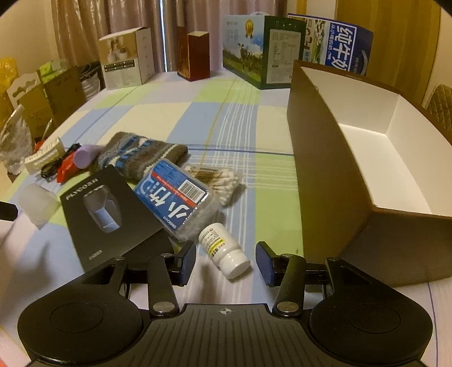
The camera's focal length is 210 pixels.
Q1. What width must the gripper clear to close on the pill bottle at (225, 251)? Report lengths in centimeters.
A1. 2.6

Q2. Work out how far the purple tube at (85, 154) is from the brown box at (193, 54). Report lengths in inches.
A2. 16.5

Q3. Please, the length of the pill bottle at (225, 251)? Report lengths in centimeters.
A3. 5.1

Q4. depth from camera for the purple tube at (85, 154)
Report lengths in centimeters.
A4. 23.5

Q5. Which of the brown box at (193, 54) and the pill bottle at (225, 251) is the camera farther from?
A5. brown box

